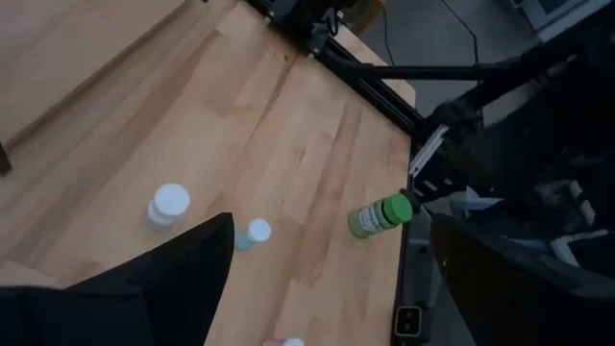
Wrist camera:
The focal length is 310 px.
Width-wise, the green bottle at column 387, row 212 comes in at 0.045 metres.
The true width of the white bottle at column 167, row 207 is 0.032 metres.
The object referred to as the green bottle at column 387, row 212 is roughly 0.105 metres long.
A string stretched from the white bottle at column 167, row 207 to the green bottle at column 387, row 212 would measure 0.300 metres.
